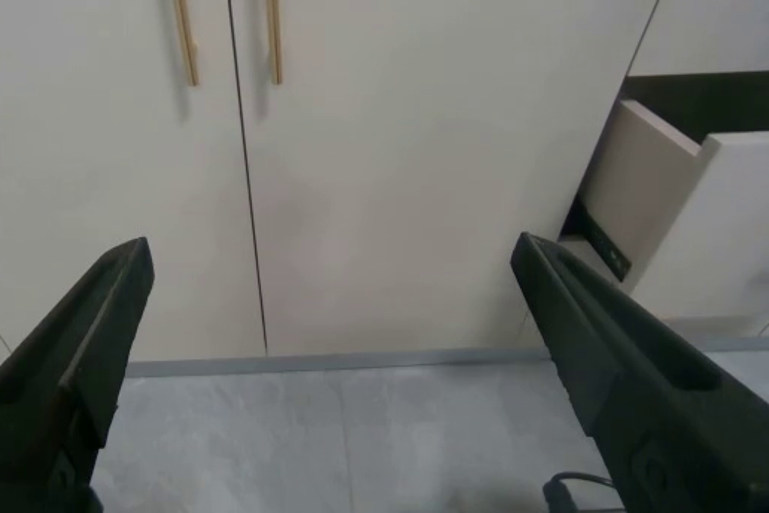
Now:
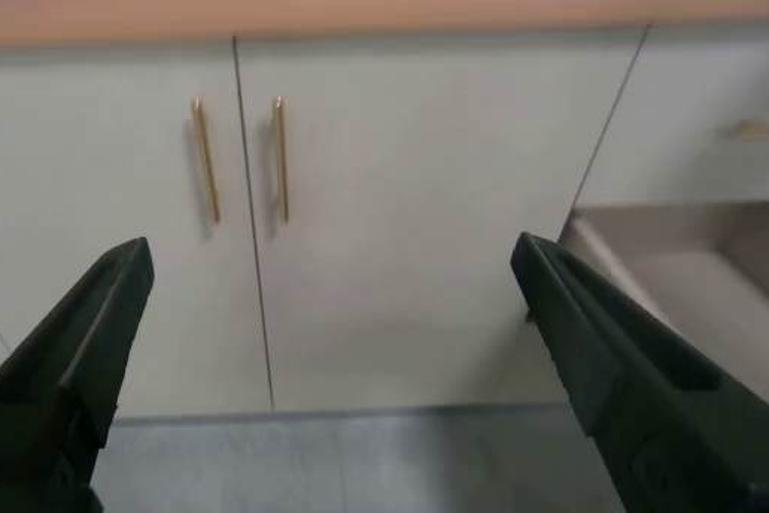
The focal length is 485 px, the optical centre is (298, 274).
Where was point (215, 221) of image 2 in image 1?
[192, 86]
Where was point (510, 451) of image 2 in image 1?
[535, 404]
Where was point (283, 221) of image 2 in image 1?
[275, 86]
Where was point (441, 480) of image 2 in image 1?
[459, 436]
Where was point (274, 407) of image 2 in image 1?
[269, 351]
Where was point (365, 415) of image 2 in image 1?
[371, 367]
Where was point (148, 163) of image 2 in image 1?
[108, 5]
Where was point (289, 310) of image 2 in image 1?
[284, 220]
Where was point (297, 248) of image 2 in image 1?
[293, 132]
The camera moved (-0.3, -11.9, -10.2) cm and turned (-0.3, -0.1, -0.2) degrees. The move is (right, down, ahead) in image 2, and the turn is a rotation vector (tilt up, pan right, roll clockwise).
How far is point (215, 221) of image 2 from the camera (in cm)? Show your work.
In image 1: (192, 86)
Lens distortion: small
Corrected for the turn = (192, 86) rotated by (0.3, 0.1, 0.2) degrees = (193, 83)
Shift in y = 83 - 221 = -138 px
Pixels from centre = 83 - 274 = -191 px
Depth = (focal length × move down - pixels from centre × move ahead) / shift = (485 × (-11.9) - (-191) × (-10.2)) / (-138) = (-5771.5 - 1948.2) / (-138) = -7719.7 / (-138) = 55.9 cm
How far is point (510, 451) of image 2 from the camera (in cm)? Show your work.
In image 1: (535, 404)
Lens distortion: small
Corrected for the turn = (535, 404) rotated by (0.3, 0.1, 0.2) degrees = (535, 402)
Shift in y = 402 - 451 = -49 px
Pixels from centre = 402 - 274 = 128 px
Depth = (focal length × move down - pixels from centre × move ahead) / shift = (485 × (-11.9) - 128 × (-10.2)) / (-49) = (-5771.5 - (-1305.6)) / (-49) = -4465.9 / (-49) = 91.1 cm
